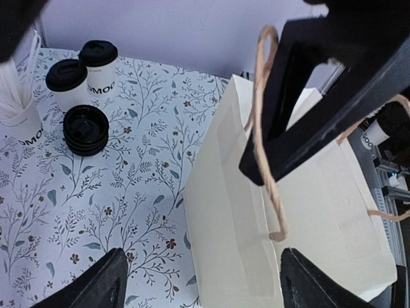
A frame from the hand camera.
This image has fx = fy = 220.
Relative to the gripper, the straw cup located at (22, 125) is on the left.
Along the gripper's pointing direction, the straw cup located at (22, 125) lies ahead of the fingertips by 232 mm.
